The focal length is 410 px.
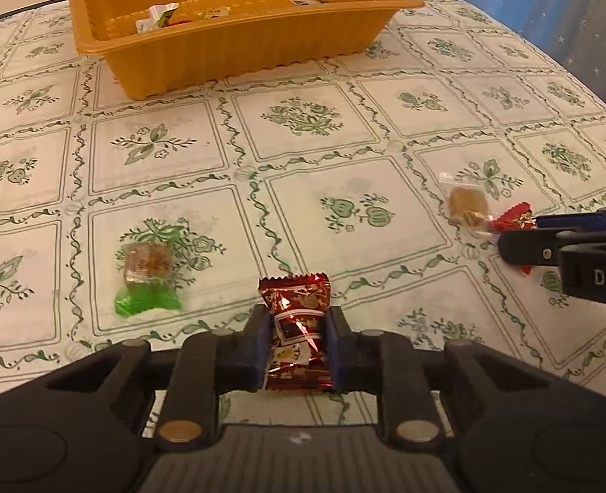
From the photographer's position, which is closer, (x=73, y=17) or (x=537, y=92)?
(x=73, y=17)

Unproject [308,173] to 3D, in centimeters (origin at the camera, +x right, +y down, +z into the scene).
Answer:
(0.3, -4.3, 23.4)

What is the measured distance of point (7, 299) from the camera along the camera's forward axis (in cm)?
16.3

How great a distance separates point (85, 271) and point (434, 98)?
0.28 meters

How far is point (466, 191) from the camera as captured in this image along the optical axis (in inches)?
8.84

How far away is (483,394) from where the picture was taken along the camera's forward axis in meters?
0.07

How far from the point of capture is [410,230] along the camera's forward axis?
0.709ft

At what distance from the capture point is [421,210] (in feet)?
0.74

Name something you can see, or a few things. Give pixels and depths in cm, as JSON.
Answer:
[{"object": "orange tray", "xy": [180, 52], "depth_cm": 23.8}, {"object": "dark red wrapped candy", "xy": [295, 335], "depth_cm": 14.9}, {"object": "green-ended brown candy", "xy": [146, 278], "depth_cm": 16.5}]

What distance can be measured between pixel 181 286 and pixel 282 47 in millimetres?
199

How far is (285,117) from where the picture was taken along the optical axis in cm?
26.4

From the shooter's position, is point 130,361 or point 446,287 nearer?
point 130,361

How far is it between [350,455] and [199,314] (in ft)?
0.42

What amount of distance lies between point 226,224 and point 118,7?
0.973ft

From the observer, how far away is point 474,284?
0.20 metres

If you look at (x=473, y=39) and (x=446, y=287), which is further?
(x=473, y=39)

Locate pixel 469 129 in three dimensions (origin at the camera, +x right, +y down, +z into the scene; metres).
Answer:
(0.126, -0.086, 0.280)

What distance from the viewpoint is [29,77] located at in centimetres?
27.5
